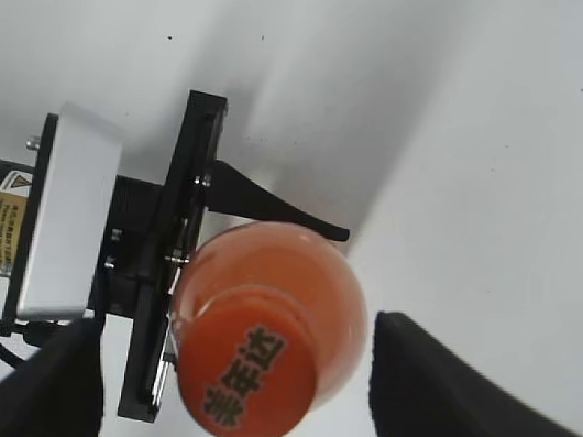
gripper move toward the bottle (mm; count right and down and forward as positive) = +6, -15, -3
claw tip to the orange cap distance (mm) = 14
